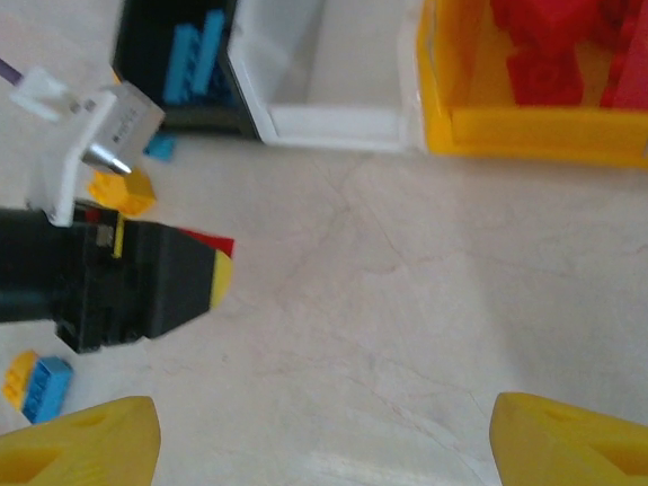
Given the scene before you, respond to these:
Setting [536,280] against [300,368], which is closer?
[536,280]

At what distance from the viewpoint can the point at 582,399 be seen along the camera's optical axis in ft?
0.781

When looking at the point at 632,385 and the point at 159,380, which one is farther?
the point at 159,380

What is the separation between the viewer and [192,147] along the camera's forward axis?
395 mm

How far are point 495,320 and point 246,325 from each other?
0.608ft

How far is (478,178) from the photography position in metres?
0.275

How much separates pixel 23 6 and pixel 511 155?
64.1 centimetres

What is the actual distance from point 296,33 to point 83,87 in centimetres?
29.2

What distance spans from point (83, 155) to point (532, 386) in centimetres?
26.8

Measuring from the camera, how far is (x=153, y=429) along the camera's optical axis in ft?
0.298

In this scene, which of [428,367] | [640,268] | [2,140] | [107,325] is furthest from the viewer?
[2,140]

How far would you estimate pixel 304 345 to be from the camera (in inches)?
12.68

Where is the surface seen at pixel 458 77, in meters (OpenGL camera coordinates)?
(0.076, 0.094, -0.254)

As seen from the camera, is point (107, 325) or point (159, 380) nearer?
point (107, 325)

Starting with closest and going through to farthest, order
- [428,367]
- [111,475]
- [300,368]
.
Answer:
1. [111,475]
2. [428,367]
3. [300,368]

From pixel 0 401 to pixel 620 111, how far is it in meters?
0.656

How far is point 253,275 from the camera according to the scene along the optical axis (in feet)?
1.148

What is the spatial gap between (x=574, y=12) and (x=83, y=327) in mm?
265

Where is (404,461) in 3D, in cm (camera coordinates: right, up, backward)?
(5.1, -14.0, -28.0)

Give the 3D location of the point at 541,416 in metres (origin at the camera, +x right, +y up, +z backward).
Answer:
(0.038, -0.030, -0.077)

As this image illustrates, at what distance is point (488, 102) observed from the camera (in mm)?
272

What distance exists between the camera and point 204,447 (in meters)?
0.358

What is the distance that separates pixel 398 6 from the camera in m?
0.308
